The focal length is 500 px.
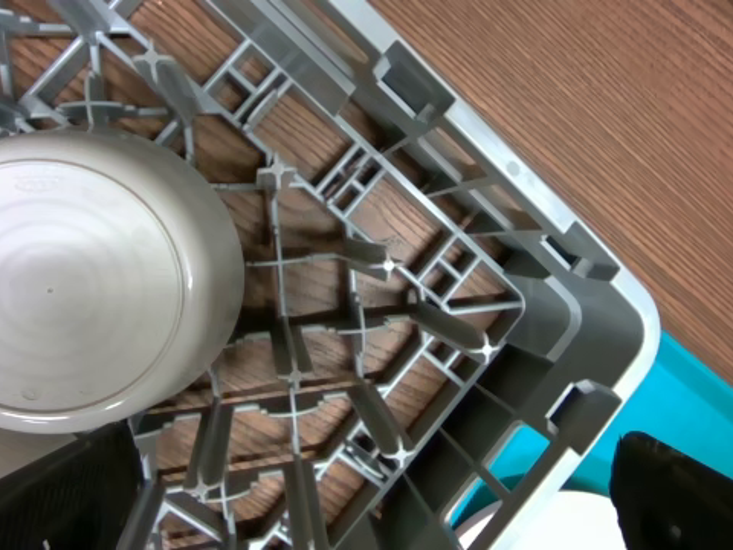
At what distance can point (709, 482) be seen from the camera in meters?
0.071

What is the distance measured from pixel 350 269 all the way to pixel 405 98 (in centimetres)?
9.6

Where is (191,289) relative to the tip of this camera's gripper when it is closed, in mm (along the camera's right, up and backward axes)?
(-60, 29, -74)

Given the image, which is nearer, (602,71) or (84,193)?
(84,193)

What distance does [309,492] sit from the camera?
22.9 centimetres

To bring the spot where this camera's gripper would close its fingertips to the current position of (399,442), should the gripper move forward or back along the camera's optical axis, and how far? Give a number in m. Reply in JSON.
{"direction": "forward", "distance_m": 0.097}

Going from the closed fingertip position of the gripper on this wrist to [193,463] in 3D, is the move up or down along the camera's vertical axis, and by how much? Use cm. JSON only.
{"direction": "down", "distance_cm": 3.8}

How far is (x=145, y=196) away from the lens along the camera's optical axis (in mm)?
162

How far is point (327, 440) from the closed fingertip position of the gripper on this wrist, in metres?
0.194

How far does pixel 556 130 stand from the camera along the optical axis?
297 mm

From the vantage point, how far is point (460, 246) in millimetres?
278

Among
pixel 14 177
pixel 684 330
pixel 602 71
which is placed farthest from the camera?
pixel 684 330

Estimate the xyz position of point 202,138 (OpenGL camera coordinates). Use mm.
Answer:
(-82, 68, -250)

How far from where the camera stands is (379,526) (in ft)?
0.871

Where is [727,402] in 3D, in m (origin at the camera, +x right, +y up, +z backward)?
(0.247, -0.087, -0.330)

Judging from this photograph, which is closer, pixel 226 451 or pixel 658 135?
pixel 226 451

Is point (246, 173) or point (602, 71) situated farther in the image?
point (602, 71)

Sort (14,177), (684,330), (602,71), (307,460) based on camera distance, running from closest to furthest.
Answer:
1. (14,177)
2. (307,460)
3. (602,71)
4. (684,330)

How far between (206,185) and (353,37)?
81 millimetres

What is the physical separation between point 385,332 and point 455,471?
3.18 inches

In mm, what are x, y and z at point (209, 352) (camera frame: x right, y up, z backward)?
(-59, -29, -189)

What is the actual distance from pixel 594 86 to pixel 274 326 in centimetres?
23.9

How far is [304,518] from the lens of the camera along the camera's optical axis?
20.9 cm

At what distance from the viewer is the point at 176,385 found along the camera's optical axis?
17.9 cm

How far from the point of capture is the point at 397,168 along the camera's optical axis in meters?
0.269

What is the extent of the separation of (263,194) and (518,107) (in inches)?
6.18

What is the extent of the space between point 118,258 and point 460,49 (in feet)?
0.709
